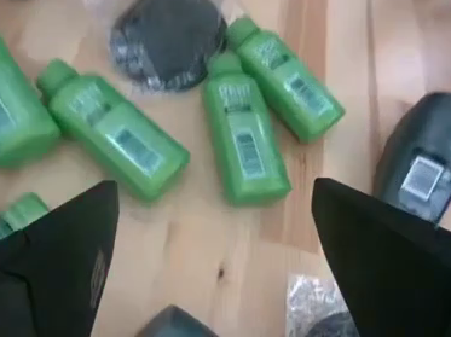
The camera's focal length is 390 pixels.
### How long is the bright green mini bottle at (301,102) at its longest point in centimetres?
Approximately 9.9 centimeters.

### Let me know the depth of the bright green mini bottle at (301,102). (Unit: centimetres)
Approximately 25.2 centimeters.

